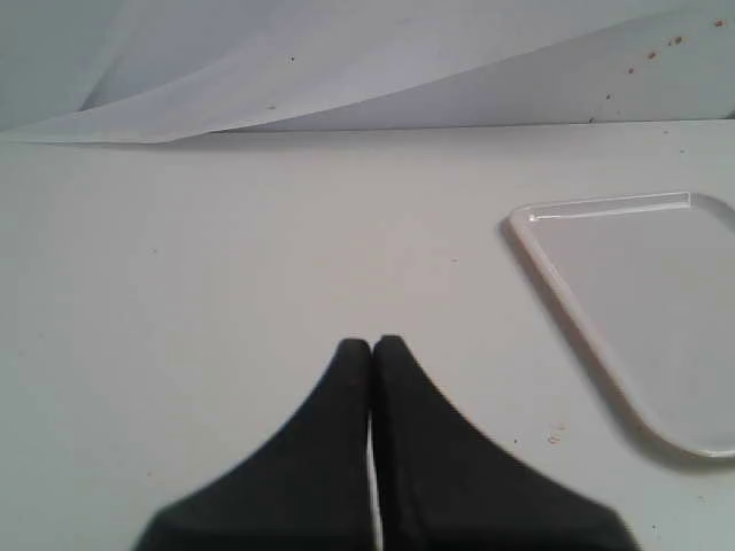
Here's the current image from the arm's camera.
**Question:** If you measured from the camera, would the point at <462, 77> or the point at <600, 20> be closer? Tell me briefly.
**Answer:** The point at <600, 20> is closer to the camera.

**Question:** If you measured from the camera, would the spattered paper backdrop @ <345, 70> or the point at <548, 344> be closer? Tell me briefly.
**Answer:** The point at <548, 344> is closer to the camera.

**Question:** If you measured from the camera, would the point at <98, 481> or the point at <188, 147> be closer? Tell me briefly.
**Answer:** The point at <98, 481> is closer to the camera.

